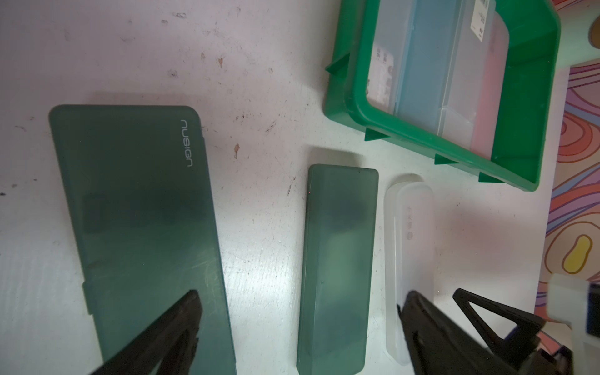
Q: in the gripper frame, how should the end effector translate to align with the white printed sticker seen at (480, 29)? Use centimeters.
right 23.2, then up 13.3
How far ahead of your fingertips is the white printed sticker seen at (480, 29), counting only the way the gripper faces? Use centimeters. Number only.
26.4
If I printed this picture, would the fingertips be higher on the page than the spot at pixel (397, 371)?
yes
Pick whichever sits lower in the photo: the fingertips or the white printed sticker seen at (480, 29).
the fingertips
